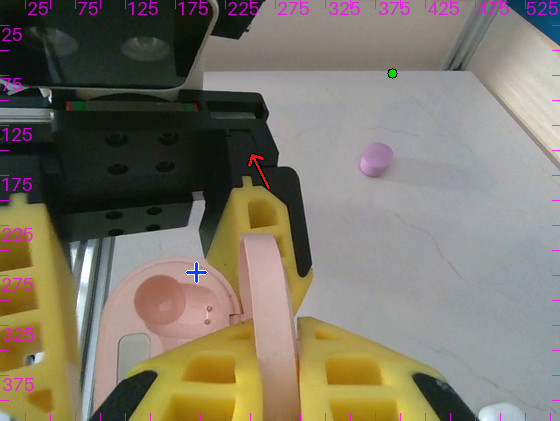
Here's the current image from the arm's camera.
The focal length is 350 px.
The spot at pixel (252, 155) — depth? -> Maybe 123 millimetres.
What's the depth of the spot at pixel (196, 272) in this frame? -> 105 millimetres, roughly.
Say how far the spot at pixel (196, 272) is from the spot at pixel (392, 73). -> ~733 millimetres
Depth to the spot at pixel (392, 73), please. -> 716 millimetres from the camera.
